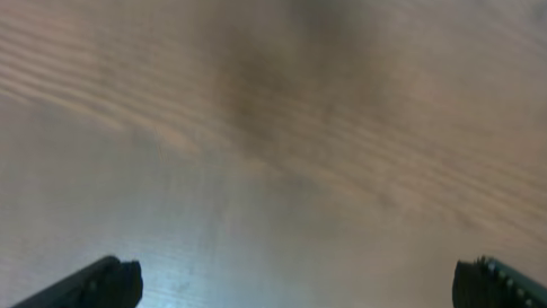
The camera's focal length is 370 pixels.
Give the depth of the surface at (484, 54) relative to the camera. Roughly is fine. roughly 360 millimetres
How far into the scene is the surface at (515, 304), counting from the camera? Roughly is fine. roughly 76 millimetres
distance the surface at (515, 304) and the surface at (177, 172)
Roughly is fine. roughly 270 millimetres
Tell me how far it is between the surface at (121, 16) and the surface at (484, 54). Roughly is fine. roughly 349 millimetres
I want to know how far the surface at (430, 130) is from the camera. Roughly is fine. roughly 343 millimetres
